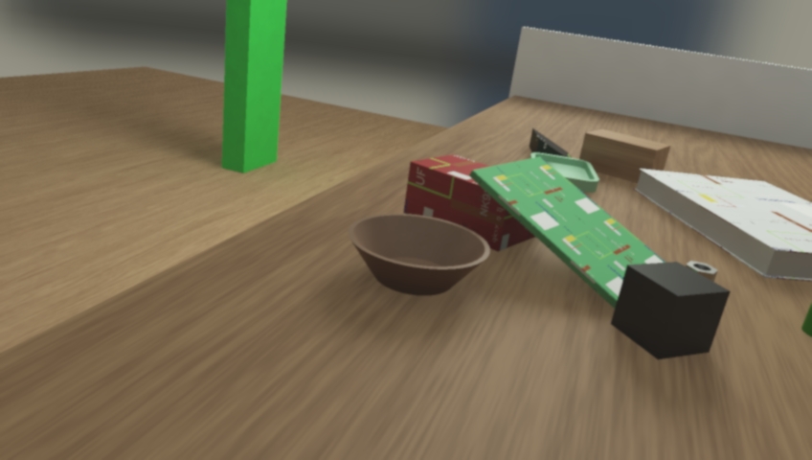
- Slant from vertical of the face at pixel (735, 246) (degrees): 0 deg
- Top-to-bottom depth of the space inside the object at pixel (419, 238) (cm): 2.4 cm
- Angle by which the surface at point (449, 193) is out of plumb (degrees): 0 deg
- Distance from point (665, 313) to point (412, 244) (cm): 16.3 cm
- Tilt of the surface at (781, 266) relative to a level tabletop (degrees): 90 deg
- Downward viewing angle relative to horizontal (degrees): 20 deg
